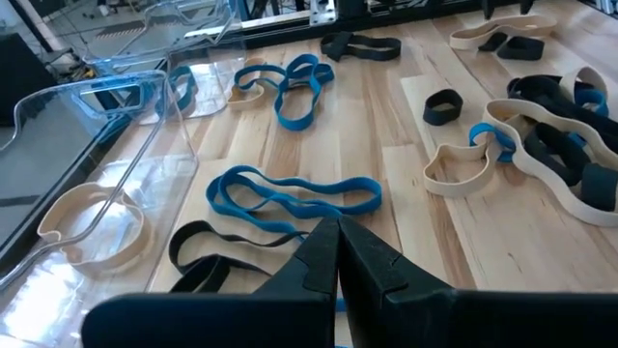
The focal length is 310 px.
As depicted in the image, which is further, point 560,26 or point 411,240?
point 560,26

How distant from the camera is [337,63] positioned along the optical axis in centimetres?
49.9

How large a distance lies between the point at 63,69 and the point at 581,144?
430.9 centimetres

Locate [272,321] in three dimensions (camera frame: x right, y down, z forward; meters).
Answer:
(-0.004, 0.016, 0.035)

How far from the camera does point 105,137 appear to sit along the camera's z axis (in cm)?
43.3

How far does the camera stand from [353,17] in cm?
57.1

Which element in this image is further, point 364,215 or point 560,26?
point 560,26

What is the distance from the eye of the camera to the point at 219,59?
49.3 cm

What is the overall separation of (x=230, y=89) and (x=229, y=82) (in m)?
0.022

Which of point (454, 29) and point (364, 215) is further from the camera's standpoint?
point (454, 29)

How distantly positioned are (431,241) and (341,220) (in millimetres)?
170

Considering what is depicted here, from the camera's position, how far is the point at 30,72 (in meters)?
2.759

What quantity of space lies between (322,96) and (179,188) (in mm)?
222

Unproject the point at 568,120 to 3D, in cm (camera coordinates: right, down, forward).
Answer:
(22.4, -4.9, 27.0)

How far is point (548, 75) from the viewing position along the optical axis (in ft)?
1.067

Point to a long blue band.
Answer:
(290, 198)

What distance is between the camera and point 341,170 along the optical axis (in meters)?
0.320

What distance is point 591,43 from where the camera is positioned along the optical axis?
1.338 ft
